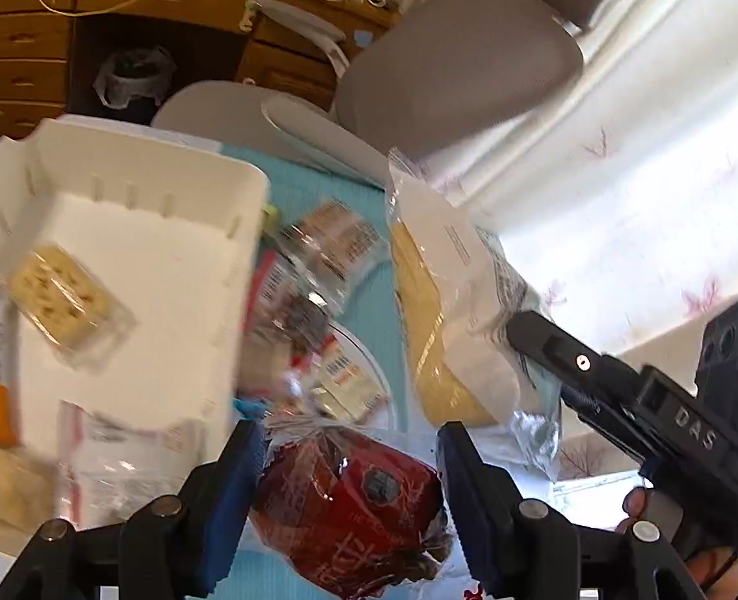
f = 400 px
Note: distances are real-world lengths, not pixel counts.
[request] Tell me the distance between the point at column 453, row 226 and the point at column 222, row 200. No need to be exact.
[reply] ~238 mm
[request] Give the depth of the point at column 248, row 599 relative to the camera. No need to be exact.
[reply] ~223 mm
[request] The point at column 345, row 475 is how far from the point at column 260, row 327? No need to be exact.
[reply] ~239 mm
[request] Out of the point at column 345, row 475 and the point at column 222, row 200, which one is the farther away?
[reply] the point at column 222, row 200
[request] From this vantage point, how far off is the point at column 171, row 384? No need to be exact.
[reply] ~277 mm
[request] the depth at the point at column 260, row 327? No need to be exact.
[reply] ~311 mm
